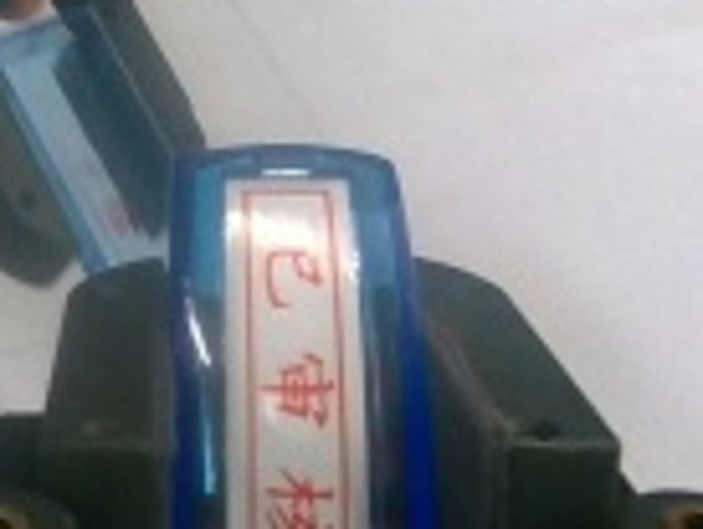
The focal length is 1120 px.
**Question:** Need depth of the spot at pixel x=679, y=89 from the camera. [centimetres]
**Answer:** 44.6 cm

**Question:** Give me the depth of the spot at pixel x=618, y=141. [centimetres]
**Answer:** 42.1 cm

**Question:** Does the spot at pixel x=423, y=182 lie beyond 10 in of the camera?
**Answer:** Yes

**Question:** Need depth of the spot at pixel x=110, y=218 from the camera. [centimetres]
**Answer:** 19.7 cm

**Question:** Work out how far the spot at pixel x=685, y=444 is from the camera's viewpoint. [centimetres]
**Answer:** 32.6 cm

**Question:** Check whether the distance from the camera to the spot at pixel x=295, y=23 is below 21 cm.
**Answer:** No

